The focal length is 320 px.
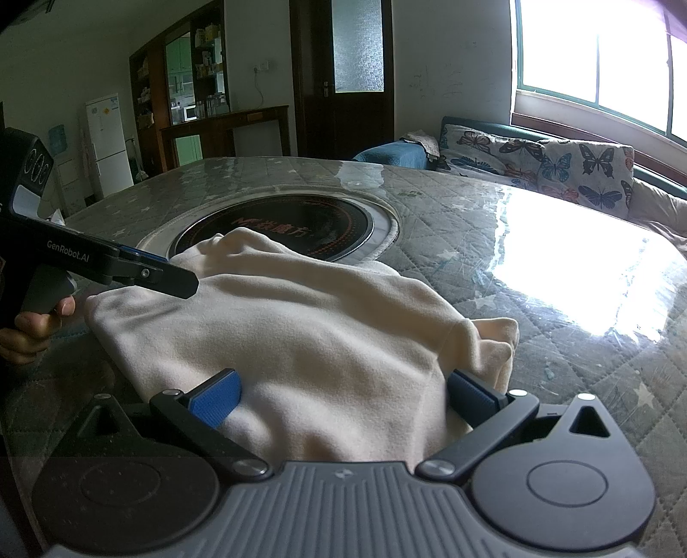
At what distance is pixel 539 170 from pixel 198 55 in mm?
3584

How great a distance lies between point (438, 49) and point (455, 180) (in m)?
1.744

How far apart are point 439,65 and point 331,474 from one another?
2.234 meters

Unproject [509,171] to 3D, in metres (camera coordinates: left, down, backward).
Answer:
(-0.877, -0.691, -1.454)

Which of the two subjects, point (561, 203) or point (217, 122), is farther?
point (217, 122)

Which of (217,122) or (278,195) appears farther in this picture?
(217,122)

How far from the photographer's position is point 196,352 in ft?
0.535

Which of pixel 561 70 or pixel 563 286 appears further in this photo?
pixel 561 70

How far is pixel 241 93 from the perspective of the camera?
2424 millimetres

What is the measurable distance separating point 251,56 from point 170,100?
2.380 m

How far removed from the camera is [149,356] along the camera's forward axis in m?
0.155

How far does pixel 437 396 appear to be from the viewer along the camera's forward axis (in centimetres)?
13.9

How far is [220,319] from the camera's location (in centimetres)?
18.3

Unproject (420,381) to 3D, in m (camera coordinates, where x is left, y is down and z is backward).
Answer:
(-0.035, 0.038, -0.144)

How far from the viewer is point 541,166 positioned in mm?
1354

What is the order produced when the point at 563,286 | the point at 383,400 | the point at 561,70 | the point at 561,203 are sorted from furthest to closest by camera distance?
the point at 561,70
the point at 561,203
the point at 563,286
the point at 383,400

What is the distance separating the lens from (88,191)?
340.6 cm

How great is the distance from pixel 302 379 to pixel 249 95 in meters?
3.069

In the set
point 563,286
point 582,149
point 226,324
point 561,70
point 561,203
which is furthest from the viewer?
point 561,70

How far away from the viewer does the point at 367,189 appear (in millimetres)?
459

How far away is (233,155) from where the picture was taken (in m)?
2.844

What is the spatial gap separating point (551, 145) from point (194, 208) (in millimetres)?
1722

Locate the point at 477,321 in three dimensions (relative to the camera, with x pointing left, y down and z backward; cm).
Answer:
(-7.9, 1.3, -18.1)
